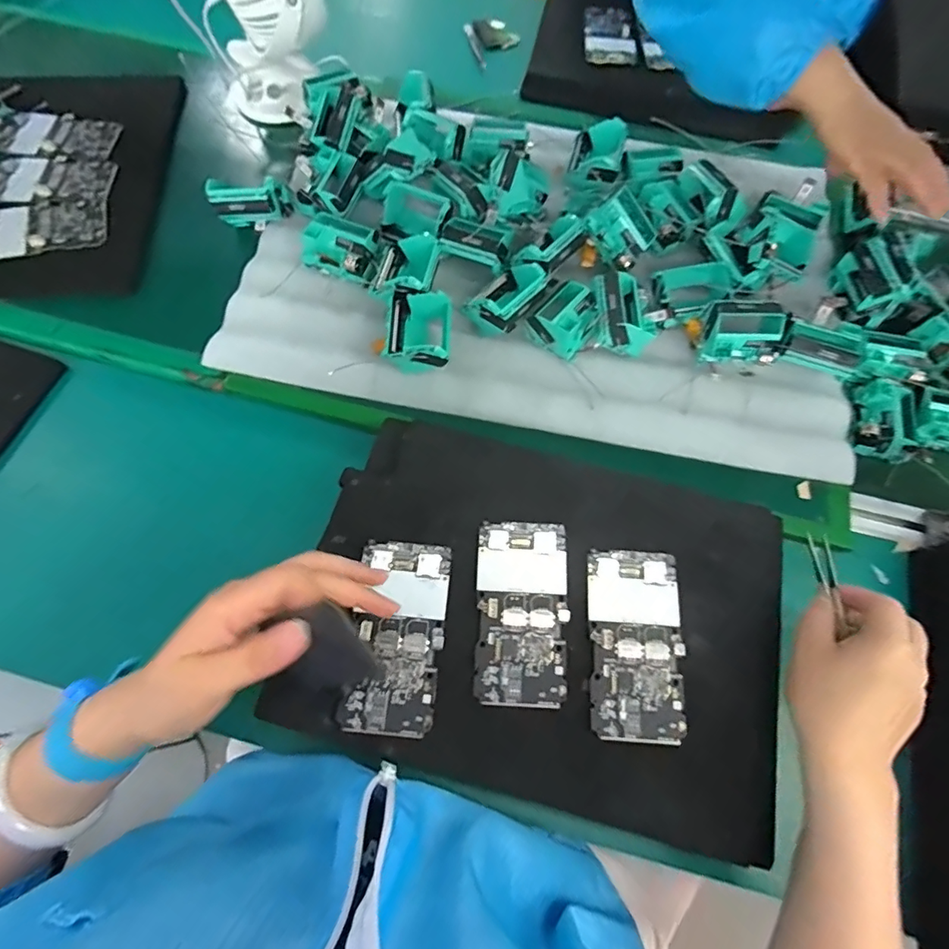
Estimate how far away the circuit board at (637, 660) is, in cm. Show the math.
Opposite edges: (633, 550), (639, 743)
True size ~ 13.9 cm
Size in the image = sqrt((639 - 633)**2 + (743 - 550)**2) = 193 px
Focal length ~ 490 px
Distance from the camera = focal length * true size / size in the image = 490 * 13.9 / 193 = 35.3 cm
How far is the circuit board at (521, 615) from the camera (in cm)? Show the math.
Opposite edges: (525, 522), (520, 708)
True size ~ 13.7 cm
Size in the image = sqrt((525 - 520)**2 + (708 - 522)**2) = 186 px
Distance from the camera = focal length * true size / size in the image = 490 * 13.7 / 186 = 36.1 cm
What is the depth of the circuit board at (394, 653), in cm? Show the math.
Opposite edges: (409, 542), (382, 736)
True size ~ 13.9 cm
Size in the image = sqrt((409 - 382)**2 + (736 - 542)**2) = 196 px
Distance from the camera = focal length * true size / size in the image = 490 * 13.9 / 196 = 34.8 cm
